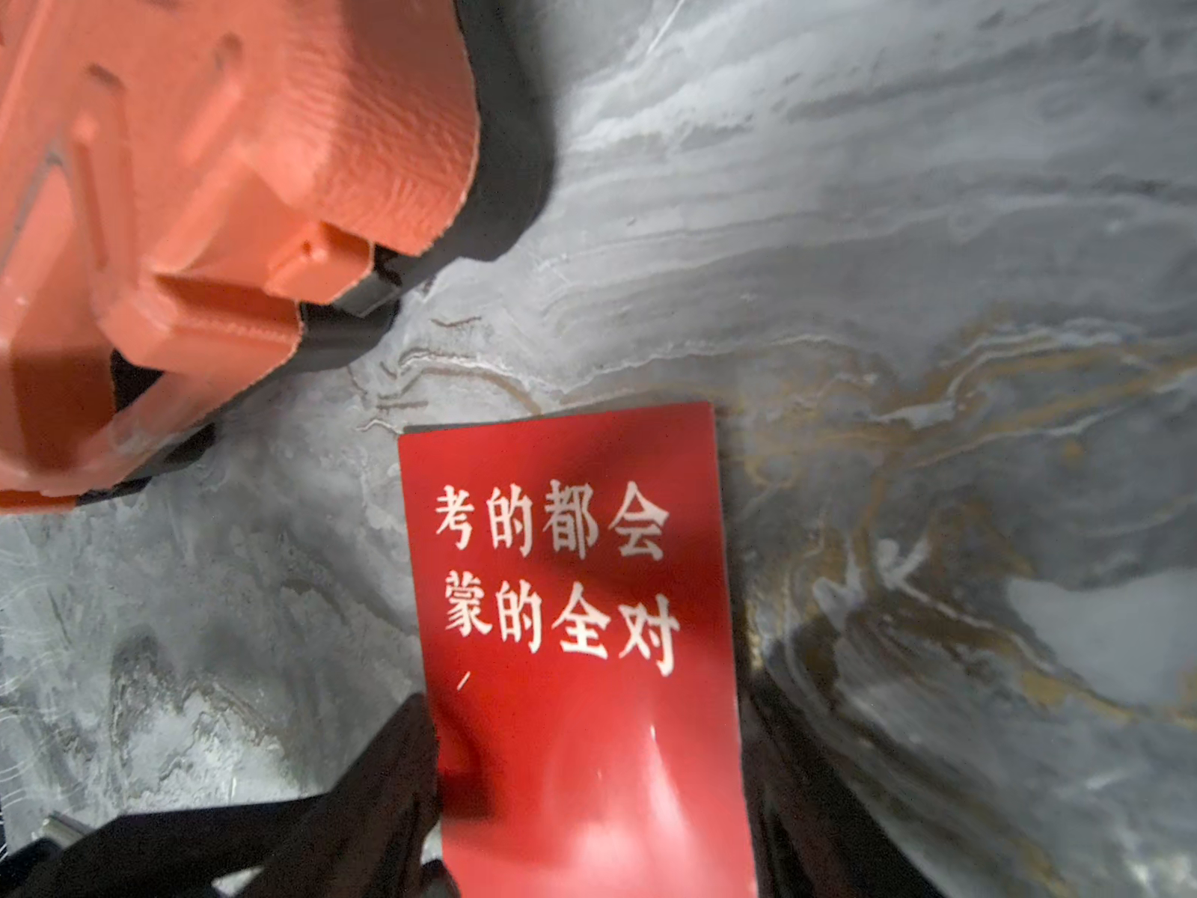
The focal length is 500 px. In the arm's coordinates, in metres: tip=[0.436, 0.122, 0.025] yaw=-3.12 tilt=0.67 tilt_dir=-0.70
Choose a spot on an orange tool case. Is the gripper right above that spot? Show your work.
Orange tool case: at (165, 194)
Spot straight below the gripper: (628, 688)
Offset right in the image: about -0.061 m
Offset up in the image: about 0.089 m
Image right, in the arm's axes = (cos(yaw), sin(yaw)) = (cos(-3.12), sin(-3.12)) = (-1.000, -0.022)
Image up, in the arm's axes = (-sin(yaw), cos(yaw)) = (0.022, -1.000)
Move = offset right * image right + offset up * image up = -0.061 * (-1.000, -0.022) + 0.089 * (0.022, -1.000) = (0.063, -0.088) m
Goal = tip + move = (0.436, 0.122) + (0.063, -0.088) = (0.499, 0.034) m
Distance to move = sqrt(0.063^2 + (-0.088)^2) = 0.108 m
Lined up (within 0.02 m)? 0.108 >= 0.02, so no
